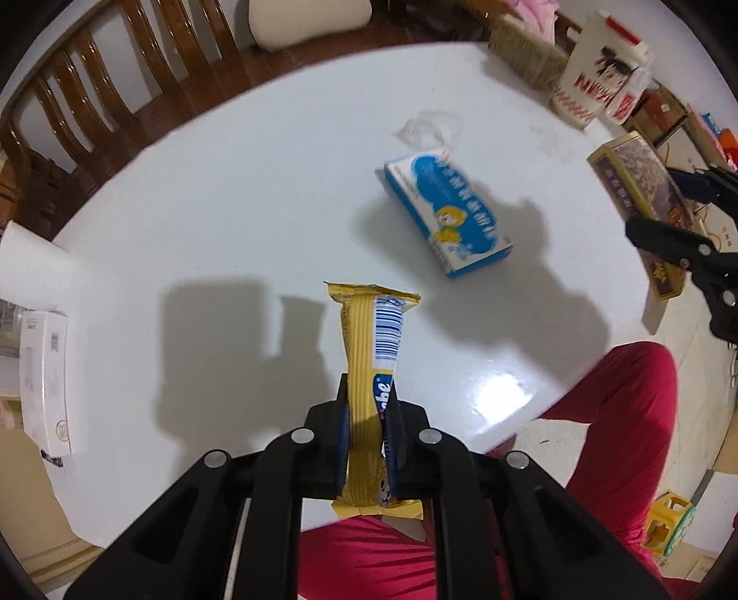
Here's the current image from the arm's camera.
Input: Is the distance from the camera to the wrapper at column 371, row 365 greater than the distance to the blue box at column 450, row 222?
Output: No.
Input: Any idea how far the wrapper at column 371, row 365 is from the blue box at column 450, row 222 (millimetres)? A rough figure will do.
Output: 150 millimetres.
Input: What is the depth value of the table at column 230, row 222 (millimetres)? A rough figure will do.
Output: 233 millimetres.
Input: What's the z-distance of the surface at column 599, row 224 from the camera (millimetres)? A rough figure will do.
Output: 230 millimetres.
